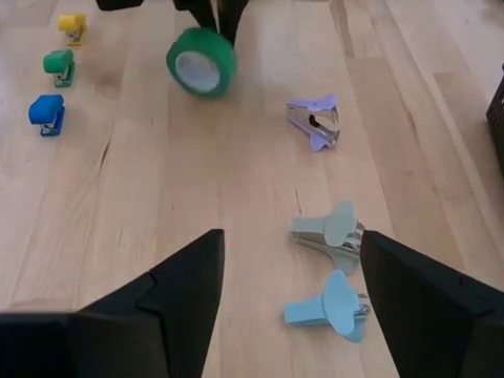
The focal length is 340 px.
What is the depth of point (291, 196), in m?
0.28
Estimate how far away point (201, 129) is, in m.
0.31
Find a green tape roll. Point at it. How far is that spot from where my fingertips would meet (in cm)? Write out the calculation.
Where the fingertips would meet: at (297, 246), depth: about 10.9 cm
Green tape roll: at (200, 56), depth: about 31.9 cm
Ahead = object depth - fingertip depth = 31.9 - 10.9 = 21.0 cm
Right of the fingertips: about -7.1 cm
Down from the fingertips: about -14.3 cm
Total distance = sqrt(ahead^2 + right^2 + down^2) = sqrt(21.0^2 + (-7.1)^2 + (-14.3)^2) = 26.4 cm
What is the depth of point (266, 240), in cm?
26.3
